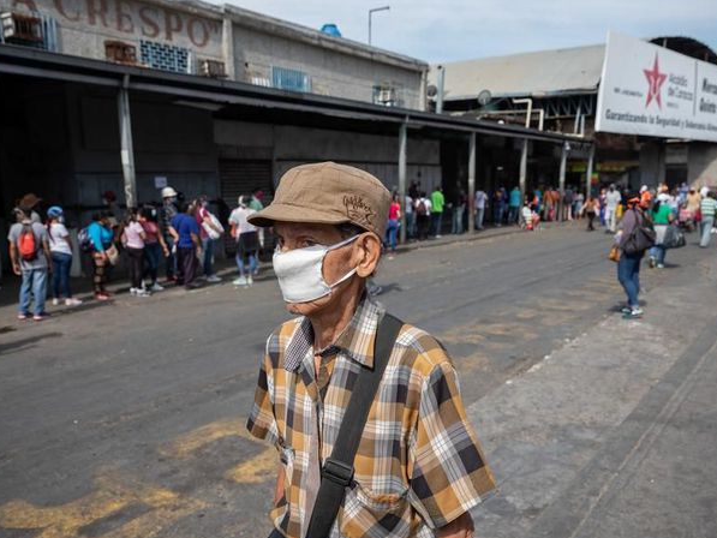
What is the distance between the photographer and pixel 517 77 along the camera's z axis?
33.8 metres

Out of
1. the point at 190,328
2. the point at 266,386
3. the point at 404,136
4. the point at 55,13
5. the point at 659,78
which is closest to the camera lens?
the point at 266,386

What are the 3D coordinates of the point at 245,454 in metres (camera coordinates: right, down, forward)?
(-0.82, 1.34, 4.00)

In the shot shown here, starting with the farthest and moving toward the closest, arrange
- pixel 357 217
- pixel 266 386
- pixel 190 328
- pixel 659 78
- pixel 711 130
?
pixel 711 130 → pixel 659 78 → pixel 190 328 → pixel 266 386 → pixel 357 217

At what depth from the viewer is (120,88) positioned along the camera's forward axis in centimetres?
994

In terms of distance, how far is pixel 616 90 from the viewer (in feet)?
83.3

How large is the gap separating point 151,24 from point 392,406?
49.3ft

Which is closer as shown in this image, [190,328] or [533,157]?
[190,328]

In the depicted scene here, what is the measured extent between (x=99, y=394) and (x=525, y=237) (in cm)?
1767

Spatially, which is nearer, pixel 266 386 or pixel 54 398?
pixel 266 386

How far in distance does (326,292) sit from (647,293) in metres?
9.40

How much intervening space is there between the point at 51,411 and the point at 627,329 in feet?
21.9

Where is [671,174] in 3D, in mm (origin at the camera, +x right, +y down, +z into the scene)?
(21452, -6469, 38860)

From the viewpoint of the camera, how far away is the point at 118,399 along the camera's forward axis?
506 centimetres

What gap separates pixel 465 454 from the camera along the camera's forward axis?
1.47 m

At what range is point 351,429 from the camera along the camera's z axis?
1460 millimetres

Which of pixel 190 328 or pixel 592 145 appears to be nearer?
pixel 190 328

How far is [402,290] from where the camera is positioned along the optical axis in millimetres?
10356

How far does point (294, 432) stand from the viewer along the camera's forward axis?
64.4 inches

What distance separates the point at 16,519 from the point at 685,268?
13003mm

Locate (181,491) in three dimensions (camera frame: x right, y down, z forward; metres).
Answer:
(-1.12, 1.42, 3.50)

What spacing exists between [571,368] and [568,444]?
1.82m

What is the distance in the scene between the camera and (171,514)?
3.24 m
